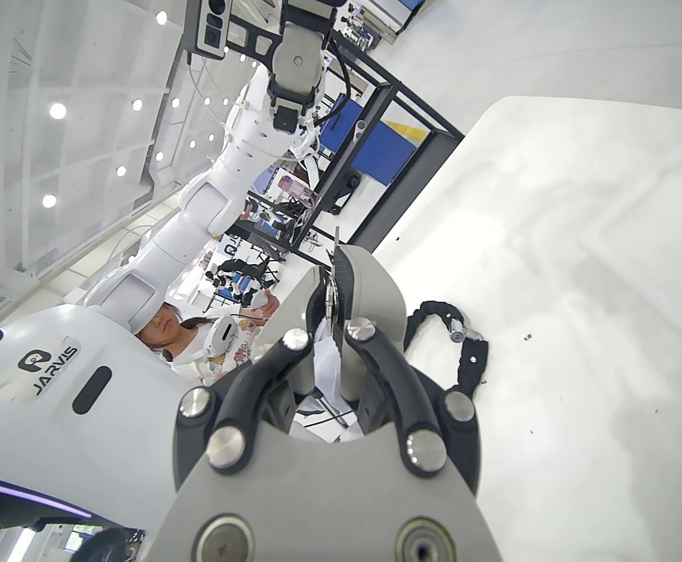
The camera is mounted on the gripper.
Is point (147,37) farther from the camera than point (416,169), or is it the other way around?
Point (147,37).
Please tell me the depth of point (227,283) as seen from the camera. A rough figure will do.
Approx. 157 in.
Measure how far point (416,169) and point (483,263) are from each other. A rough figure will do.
Approx. 38 in.
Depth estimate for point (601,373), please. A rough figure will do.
Approx. 10 in.
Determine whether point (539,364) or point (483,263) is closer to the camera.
Point (539,364).
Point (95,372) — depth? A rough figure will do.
Approx. 13 in.
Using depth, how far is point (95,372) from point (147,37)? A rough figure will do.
Approx. 176 in.
